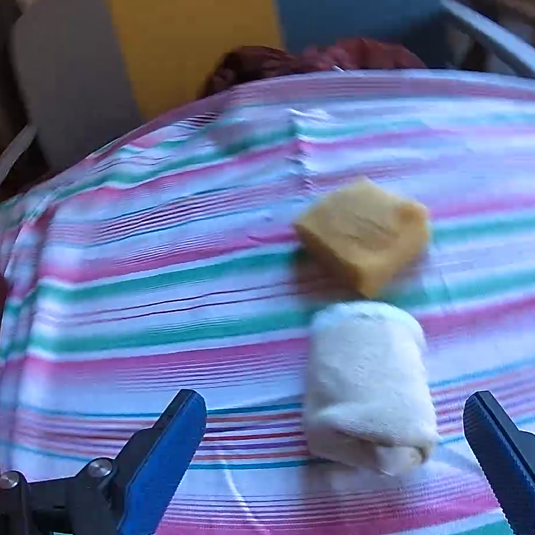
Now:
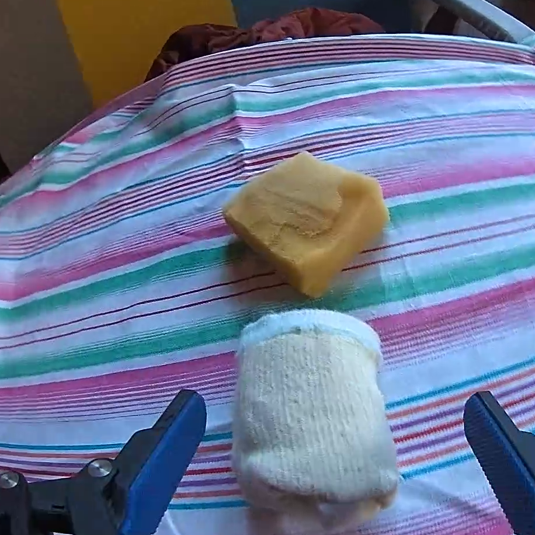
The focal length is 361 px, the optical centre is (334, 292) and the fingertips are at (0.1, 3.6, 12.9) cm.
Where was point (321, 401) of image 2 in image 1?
[382, 368]
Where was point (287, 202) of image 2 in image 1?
[353, 218]
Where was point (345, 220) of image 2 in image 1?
[398, 236]
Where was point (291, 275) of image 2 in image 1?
[350, 278]
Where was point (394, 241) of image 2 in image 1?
[434, 255]
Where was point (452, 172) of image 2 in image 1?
[483, 200]
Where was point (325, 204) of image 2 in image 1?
[384, 222]
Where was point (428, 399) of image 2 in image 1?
[459, 383]
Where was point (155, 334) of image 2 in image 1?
[227, 320]
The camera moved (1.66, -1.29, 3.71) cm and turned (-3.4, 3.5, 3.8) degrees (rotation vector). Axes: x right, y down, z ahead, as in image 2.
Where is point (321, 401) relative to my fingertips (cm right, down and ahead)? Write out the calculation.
In image 1: (382, 368)
Lens distortion: small
With the camera's turn undone = (382, 368) rotated by (3.4, -3.5, -3.8) degrees = (363, 343)
Disparity in y = 343 - 401 = -58 px
Pixels from centre = 343 - 292 = 51 px
Depth = (focal length * move down - pixels from centre * move ahead) / disparity = (361 * (-1.29) - 51 * 3.71) / (-58) = (-465.69 - 189.21) / (-58) = -654.9 / (-58) = 11.3 cm
Right of the camera = (x - centre x) * depth / focal length = (321 - 334) * 11.3 / 361 = -0.4 cm
Down from the camera = (y - centre y) * depth / focal length = (401 - 292) * 11.3 / 361 = 3.4 cm
Offset = (right, down, depth) - fingertips = (-0.4, 3.4, 11.3) - (0.1, 3.6, 12.9) = (-0.5, -0.2, -1.6) cm
Between the fingers? yes
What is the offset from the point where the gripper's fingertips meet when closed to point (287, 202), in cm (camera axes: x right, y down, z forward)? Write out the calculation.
In image 1: (353, 218)
Lens distortion: small
With the camera's turn undone = (353, 218) rotated by (3.4, -3.5, -3.8) degrees = (325, 195)
Disparity in x = 325 - 287 = 38 px
Pixels from centre = 325 - 334 = -9 px
Depth = (focal length * move right - pixels from centre * move ahead) / disparity = (361 * 1.66 - (-9) * 3.71) / 38 = (599.26 - (-33.39)) / 38 = 632.65 / 38 = 16.6 cm
Right of the camera: about -2.2 cm
Down from the camera: about -4.3 cm
Offset = (right, down, depth) - fingertips = (-2.2, -4.3, 16.6) - (0.1, 3.6, 12.9) = (-2.3, -7.9, 3.7) cm
Between the fingers? no
